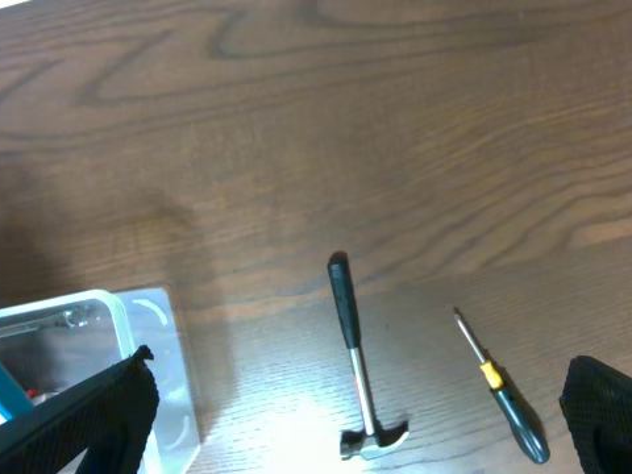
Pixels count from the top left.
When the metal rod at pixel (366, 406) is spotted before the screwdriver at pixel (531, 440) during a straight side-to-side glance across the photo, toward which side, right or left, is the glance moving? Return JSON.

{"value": "right"}

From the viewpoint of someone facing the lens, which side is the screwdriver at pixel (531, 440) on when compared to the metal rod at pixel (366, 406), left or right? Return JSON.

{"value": "left"}

